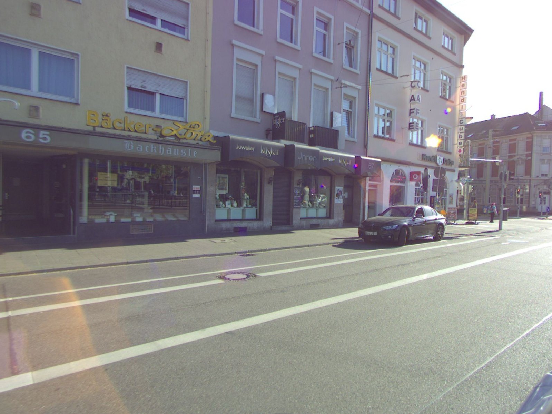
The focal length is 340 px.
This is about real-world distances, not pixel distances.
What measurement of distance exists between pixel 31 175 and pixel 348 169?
14458 mm

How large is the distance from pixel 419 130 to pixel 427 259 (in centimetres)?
1644

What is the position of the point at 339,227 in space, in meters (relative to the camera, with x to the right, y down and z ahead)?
(3.21, 1.01, 17.23)

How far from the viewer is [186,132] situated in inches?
442

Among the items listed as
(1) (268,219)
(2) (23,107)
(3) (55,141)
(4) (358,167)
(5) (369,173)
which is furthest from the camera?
(5) (369,173)

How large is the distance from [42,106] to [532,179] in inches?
2215

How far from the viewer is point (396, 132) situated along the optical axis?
2124cm

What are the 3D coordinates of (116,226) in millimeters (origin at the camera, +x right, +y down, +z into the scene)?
(-5232, 622, 11388)

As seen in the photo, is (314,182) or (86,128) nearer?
(86,128)

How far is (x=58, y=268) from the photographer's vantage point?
7.44m

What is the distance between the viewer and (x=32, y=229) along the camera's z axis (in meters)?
11.2

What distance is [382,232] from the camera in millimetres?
12237

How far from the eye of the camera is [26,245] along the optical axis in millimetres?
9623

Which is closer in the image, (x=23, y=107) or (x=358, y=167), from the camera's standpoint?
(x=23, y=107)

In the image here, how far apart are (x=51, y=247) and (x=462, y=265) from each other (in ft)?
35.1

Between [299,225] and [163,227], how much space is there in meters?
6.61

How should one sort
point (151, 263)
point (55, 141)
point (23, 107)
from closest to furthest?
point (151, 263)
point (55, 141)
point (23, 107)

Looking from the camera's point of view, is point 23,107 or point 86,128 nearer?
point 23,107

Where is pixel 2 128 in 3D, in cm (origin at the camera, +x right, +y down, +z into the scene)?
(-652, -181, 830)

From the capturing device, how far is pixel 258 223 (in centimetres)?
1502

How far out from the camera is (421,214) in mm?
12896

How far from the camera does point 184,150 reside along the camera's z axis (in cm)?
1119

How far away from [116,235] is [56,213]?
258 cm
